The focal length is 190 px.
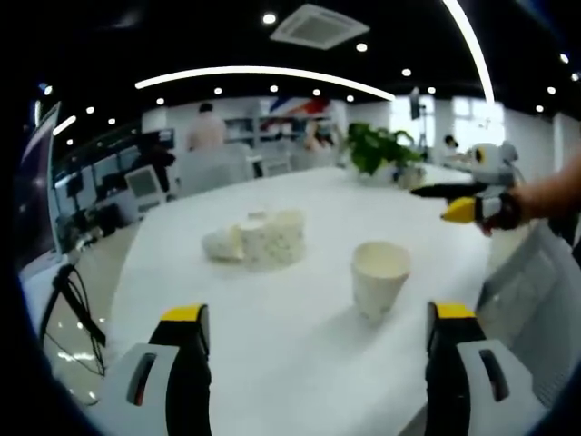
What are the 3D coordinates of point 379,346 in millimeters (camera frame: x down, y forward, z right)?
(149, 189, 84)

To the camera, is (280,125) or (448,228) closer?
(448,228)

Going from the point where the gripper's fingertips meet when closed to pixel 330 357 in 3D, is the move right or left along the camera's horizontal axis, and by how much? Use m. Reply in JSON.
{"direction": "right", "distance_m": 0.027}

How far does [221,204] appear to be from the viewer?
0.747 m

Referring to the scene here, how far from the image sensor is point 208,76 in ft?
10.430

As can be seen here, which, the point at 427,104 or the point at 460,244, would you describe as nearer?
the point at 460,244

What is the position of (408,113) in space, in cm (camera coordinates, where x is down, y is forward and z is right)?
(-325.7, 452.1, 289.8)

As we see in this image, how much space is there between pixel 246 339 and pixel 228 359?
39 mm

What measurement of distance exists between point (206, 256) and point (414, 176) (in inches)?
34.30

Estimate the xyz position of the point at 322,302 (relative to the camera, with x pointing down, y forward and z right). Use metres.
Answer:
(0.116, 0.270, 0.019)

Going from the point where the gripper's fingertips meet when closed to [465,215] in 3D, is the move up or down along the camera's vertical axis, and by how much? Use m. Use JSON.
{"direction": "up", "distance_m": 0.059}

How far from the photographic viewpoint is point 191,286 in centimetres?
29.6

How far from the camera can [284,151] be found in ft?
10.028

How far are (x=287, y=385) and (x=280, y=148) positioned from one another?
324.3 cm

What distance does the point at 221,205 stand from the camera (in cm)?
72.8

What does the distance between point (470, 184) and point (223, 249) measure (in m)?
0.464

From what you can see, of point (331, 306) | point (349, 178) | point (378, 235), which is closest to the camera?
point (331, 306)

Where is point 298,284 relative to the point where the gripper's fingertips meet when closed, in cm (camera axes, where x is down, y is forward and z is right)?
(5.1, 18.3, -1.7)

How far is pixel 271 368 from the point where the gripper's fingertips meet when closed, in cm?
13.0

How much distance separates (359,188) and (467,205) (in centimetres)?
69.9

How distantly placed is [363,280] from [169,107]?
5.590 meters

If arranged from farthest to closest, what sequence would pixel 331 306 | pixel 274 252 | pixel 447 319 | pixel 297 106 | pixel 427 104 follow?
pixel 297 106
pixel 427 104
pixel 274 252
pixel 331 306
pixel 447 319

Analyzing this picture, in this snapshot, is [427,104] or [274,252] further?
[427,104]

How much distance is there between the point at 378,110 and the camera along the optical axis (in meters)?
5.253

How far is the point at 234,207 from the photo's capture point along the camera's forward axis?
699 millimetres

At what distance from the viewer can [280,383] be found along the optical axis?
153 mm

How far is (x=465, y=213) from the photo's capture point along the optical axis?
0.163 metres
